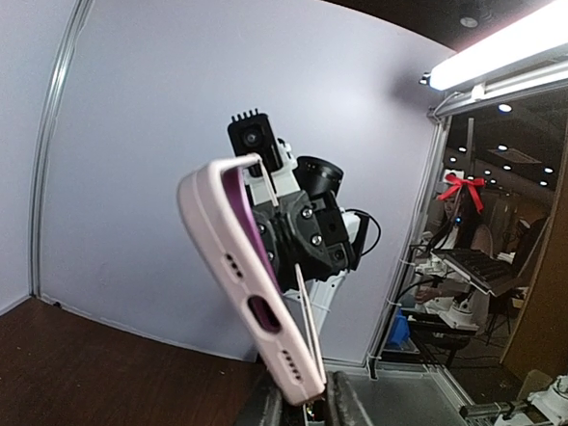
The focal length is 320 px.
Prompt: Please tell me the depth of the case at (234, 257) as seen from the camera.
Response: Roughly 7.2 centimeters.

Prompt: How far is the spot at (100, 236) from where the picture was taken?
Response: The spot at (100, 236) sits about 77.5 centimeters away.

Prompt: Hey, which is nearer the camera, the spot at (88, 291) or the spot at (203, 213)?
Response: The closer one is the spot at (203, 213).

Prompt: What is the depth value of the spot at (290, 201)?
Response: I'd estimate 23.6 centimeters.

